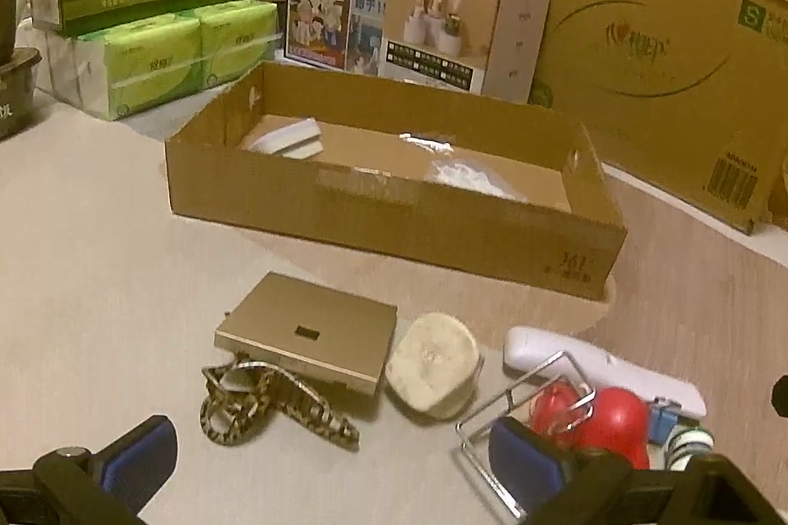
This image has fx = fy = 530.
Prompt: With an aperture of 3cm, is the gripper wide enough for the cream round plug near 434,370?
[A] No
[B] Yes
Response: [A]

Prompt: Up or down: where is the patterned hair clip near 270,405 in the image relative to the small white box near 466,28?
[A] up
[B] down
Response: [B]

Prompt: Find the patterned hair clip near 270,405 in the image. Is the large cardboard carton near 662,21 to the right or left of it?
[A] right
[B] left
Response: [A]

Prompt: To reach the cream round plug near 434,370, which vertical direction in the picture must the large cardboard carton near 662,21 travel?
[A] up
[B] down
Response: [B]

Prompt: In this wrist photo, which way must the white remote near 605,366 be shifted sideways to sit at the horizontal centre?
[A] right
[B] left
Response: [B]

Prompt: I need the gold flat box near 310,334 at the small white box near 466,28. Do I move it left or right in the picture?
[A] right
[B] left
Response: [A]

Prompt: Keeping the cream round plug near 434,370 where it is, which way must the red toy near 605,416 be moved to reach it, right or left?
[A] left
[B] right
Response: [A]

